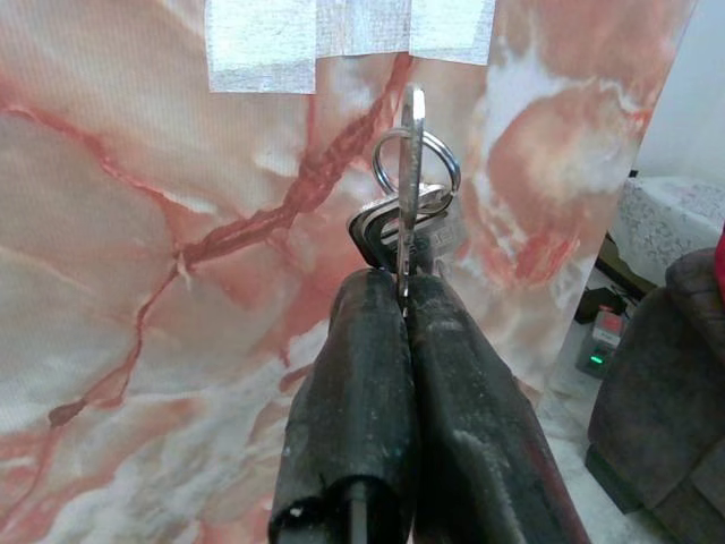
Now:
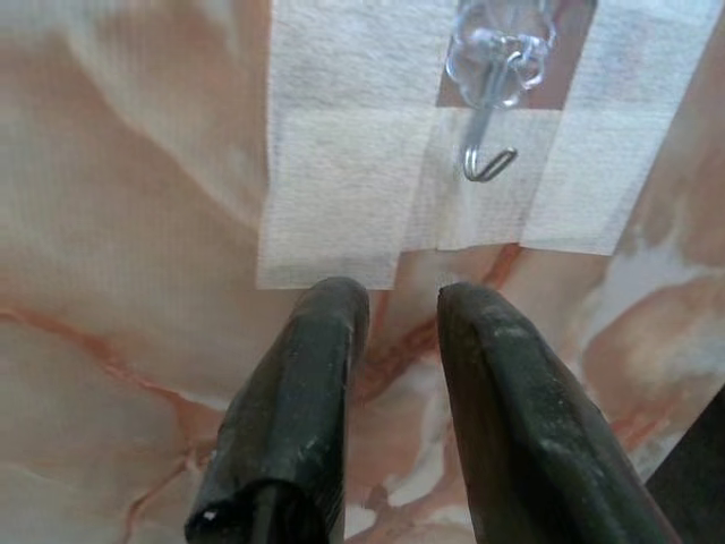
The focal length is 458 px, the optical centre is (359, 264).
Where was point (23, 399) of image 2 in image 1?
[41, 206]
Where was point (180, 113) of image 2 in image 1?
out of view
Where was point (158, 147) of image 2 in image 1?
out of view
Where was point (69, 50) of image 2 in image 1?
out of view
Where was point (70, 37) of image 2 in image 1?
out of view
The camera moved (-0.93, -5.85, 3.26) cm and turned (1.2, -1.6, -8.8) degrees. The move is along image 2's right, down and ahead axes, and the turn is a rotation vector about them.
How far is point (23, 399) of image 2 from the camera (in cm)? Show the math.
Match in image 1: (41, 206)
Lens distortion: small
With the camera's turn undone = (41, 206) rotated by (-1.2, 1.6, 8.8) degrees = (72, 171)
Shift in y = 171 − 399 = -228 px
Pixels from centre = 171 − 264 = -93 px
Depth = (focal length × move down − pixels from centre × move ahead) / shift = (458 × (-5.85) − (-93) × 3.26) / (-228) = (-2679.3 − (-303.18)) / (-228) = -2376.12 / (-228) = 10.4 cm
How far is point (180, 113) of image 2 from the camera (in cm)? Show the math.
Match in image 1: out of view, so can't triangulate
Depth ≈ 8.8 cm
